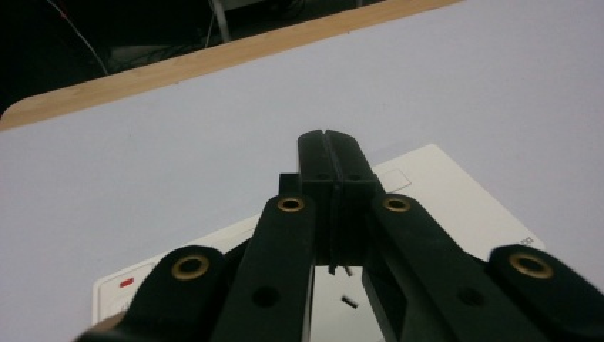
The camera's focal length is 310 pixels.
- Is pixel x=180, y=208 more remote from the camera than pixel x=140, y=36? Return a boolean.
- false
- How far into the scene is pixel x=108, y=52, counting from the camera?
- around 1.700m
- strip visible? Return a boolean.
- true
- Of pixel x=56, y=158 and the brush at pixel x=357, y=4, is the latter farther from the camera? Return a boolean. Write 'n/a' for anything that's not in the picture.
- n/a
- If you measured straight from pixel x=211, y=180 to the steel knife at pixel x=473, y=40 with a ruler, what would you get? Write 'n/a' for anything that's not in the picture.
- n/a
